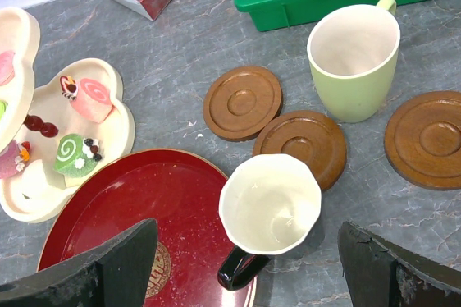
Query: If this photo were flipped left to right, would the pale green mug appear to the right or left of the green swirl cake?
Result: left
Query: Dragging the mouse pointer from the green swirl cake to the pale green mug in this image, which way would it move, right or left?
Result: right
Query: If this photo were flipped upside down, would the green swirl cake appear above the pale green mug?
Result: yes
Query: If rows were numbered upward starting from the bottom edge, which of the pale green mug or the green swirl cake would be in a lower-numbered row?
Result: the green swirl cake
